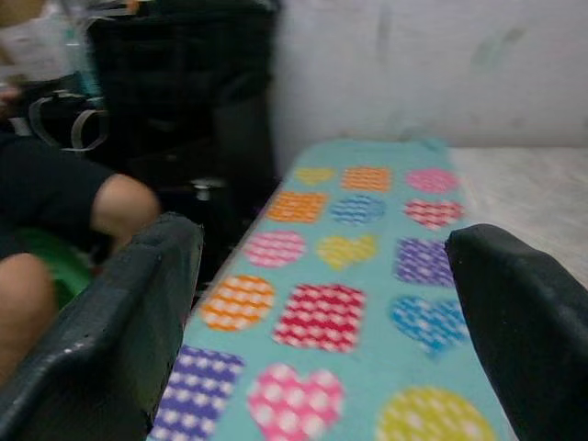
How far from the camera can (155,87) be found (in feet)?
3.094

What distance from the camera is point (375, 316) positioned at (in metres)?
0.596

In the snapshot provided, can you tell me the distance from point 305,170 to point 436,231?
1.415 ft

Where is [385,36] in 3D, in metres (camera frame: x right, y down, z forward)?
(0.257, -0.526, 1.073)

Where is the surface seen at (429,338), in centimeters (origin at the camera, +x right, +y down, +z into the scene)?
(19.5, 17.3, 54.8)

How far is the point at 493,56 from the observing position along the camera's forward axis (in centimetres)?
101.7

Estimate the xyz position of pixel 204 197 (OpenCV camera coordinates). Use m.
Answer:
(-0.271, -0.067, 1.116)

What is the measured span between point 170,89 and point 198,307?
571 mm

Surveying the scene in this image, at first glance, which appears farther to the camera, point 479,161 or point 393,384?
point 479,161

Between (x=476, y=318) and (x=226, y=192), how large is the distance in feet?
3.411

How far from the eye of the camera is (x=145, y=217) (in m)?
0.822

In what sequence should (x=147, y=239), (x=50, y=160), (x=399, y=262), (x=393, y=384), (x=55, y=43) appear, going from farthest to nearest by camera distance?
(x=55, y=43)
(x=50, y=160)
(x=399, y=262)
(x=393, y=384)
(x=147, y=239)

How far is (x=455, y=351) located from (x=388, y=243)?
27.0cm

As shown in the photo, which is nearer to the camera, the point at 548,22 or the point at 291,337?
the point at 291,337

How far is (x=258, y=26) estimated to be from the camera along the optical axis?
0.966m

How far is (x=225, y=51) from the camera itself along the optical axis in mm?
887

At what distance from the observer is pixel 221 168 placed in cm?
105.1

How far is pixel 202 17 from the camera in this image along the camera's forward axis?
0.849 m

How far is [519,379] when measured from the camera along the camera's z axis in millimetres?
73

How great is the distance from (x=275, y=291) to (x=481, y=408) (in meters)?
0.354

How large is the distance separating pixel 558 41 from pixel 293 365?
1031 mm

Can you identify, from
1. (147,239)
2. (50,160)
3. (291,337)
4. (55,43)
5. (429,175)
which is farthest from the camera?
(55,43)

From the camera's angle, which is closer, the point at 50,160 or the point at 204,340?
the point at 204,340
